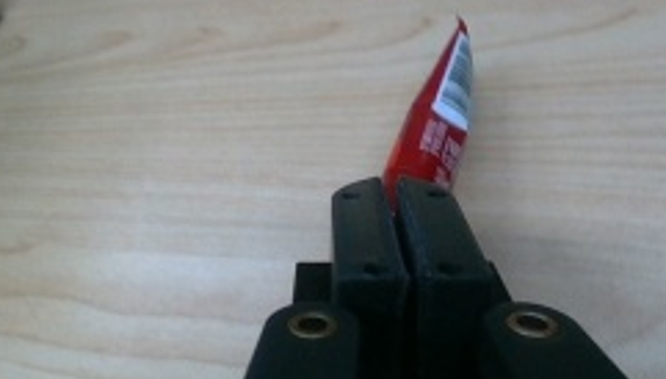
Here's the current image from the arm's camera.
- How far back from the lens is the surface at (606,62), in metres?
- 0.184m
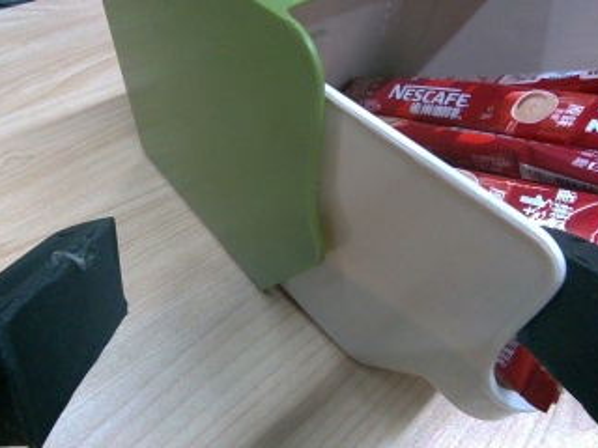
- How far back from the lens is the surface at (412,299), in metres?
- 0.105m
